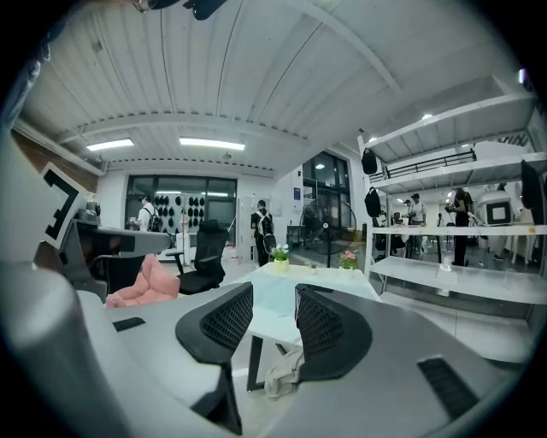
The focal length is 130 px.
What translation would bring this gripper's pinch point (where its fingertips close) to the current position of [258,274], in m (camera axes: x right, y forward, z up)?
(-0.092, 0.659, -0.274)

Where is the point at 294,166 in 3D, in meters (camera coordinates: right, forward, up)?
(0.543, 3.312, 1.497)

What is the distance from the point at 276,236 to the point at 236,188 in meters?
1.999

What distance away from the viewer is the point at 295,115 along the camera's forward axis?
1.822m

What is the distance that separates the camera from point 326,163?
5.837 m

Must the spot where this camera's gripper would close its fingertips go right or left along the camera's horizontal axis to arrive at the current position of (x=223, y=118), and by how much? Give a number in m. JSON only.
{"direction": "left", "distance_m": 0.859}

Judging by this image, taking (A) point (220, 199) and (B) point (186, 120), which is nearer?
(B) point (186, 120)

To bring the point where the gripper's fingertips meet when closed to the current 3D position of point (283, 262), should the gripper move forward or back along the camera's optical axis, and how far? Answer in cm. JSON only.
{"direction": "forward", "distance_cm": 70.1}

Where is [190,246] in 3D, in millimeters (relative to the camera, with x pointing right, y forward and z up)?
(-2338, 3176, -699)

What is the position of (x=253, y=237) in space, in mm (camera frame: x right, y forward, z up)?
(-578, 3498, -435)

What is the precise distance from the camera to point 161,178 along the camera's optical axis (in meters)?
3.077

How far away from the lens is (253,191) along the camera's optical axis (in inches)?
154.65

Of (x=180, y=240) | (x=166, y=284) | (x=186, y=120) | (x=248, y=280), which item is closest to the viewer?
(x=248, y=280)

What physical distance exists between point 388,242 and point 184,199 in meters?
4.685

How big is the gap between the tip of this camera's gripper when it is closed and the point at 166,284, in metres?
1.300

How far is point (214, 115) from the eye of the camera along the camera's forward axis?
1.698 m

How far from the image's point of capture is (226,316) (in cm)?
6.8

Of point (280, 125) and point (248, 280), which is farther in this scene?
point (280, 125)

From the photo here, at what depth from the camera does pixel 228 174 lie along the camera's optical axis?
3.712 metres

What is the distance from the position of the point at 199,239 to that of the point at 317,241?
1.630 meters

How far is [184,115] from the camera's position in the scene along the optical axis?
1.478 meters

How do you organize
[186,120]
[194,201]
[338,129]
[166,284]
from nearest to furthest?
[166,284]
[186,120]
[338,129]
[194,201]

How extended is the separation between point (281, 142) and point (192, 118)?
1828 millimetres

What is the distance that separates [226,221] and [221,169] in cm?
156.4

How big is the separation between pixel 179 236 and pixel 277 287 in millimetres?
3168

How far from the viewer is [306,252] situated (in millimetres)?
3599
